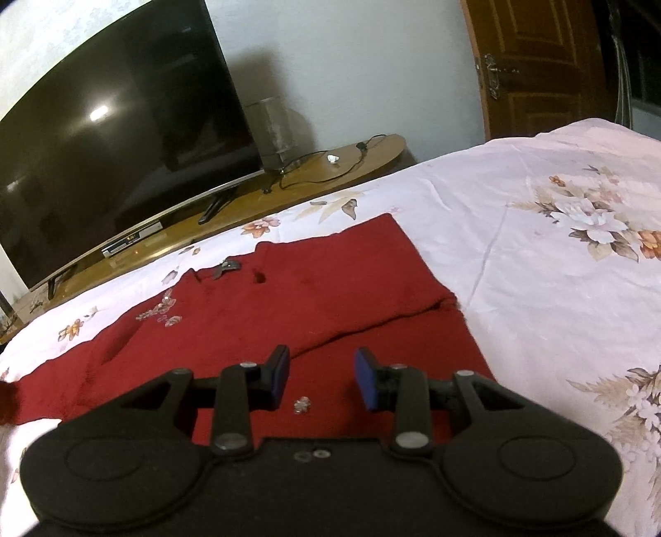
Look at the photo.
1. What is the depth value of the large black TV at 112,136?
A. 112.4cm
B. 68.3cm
B. 68.3cm
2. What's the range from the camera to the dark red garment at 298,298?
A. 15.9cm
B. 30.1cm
B. 30.1cm
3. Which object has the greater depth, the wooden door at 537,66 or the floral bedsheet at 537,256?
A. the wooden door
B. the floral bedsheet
A. the wooden door
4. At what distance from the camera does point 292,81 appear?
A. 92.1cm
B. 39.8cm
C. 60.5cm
A. 92.1cm
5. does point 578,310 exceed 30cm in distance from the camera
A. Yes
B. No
B. No
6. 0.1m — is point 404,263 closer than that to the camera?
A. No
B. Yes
A. No
